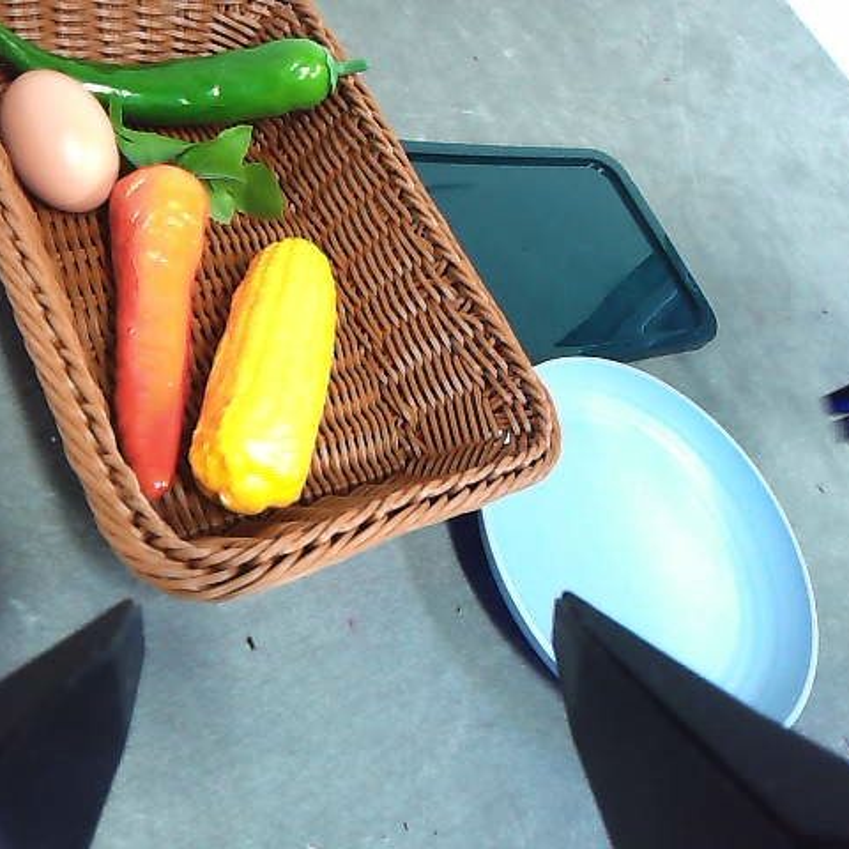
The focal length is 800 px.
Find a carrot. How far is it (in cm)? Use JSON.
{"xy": [154, 310], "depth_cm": 30.7}
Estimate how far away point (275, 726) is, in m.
0.295
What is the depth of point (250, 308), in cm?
31.8
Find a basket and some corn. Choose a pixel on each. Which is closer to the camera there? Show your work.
Basket: pixel (451, 382), depth ~ 36.2 cm
Corn: pixel (267, 375), depth ~ 29.5 cm
Comparison: 29.5 < 36.2
Closer to the camera: corn
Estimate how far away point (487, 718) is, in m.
0.332
